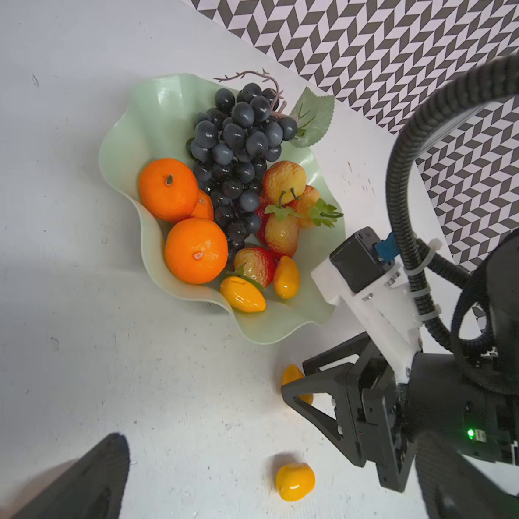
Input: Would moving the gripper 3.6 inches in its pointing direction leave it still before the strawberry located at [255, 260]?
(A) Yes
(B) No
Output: A
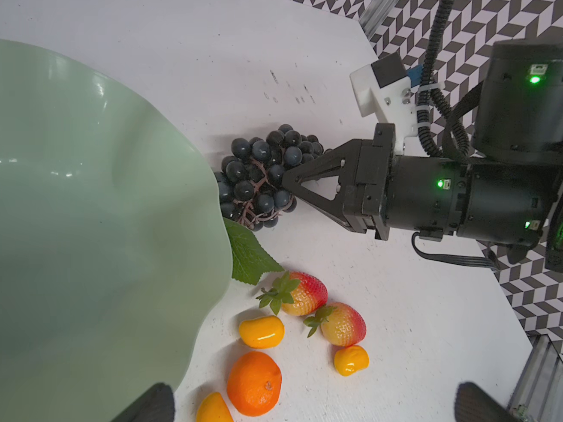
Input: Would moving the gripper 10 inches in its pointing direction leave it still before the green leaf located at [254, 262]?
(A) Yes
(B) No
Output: B
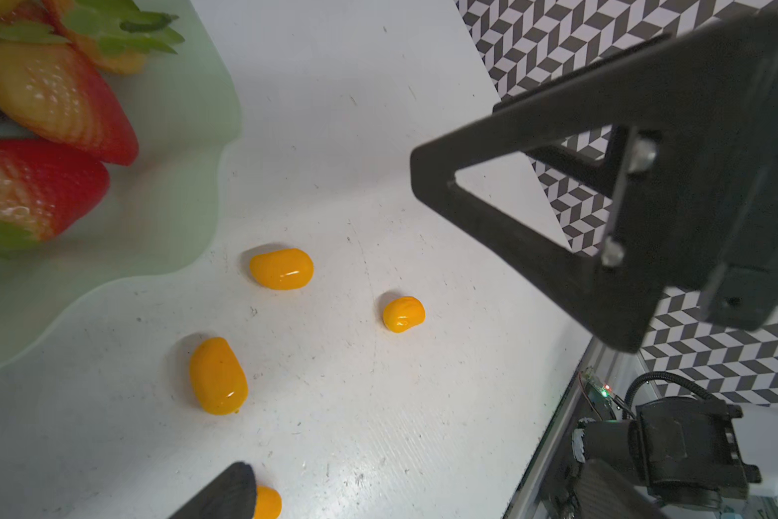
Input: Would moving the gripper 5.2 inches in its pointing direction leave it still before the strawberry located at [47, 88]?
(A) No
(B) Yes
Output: A
